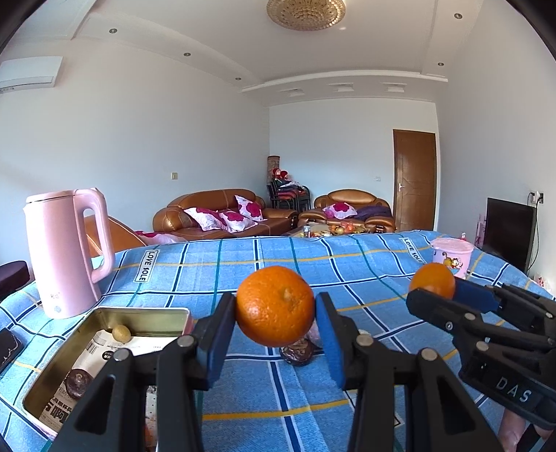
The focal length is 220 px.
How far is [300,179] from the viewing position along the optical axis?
4.545 meters

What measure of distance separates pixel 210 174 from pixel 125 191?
1.406m

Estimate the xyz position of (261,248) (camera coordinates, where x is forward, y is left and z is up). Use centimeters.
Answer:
(46.9, 3.5, -4.8)

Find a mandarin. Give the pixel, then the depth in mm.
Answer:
(275, 310), 103 mm

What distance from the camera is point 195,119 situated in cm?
281.5

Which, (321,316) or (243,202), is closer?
(321,316)

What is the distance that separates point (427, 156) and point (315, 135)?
2.322 m

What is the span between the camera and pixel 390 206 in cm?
391.8

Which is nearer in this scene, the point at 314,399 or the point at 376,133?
the point at 314,399

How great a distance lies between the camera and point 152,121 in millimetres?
2187

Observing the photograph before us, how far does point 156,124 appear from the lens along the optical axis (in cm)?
224.9

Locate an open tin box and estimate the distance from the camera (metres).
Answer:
[99,351], 0.178 metres

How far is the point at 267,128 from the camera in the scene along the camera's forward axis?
181.19 inches

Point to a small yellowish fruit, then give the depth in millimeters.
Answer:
(121, 334), 206 millimeters

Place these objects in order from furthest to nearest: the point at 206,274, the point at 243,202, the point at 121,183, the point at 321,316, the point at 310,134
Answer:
the point at 310,134
the point at 243,202
the point at 121,183
the point at 206,274
the point at 321,316

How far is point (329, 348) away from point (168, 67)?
3.403 meters

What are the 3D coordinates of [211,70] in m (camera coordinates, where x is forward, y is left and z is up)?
(2.776, 1.031, 2.474)

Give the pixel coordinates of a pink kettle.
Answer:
(65, 251)

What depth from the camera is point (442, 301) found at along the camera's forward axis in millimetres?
99

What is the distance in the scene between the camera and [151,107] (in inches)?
83.61

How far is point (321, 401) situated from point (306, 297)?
129 millimetres
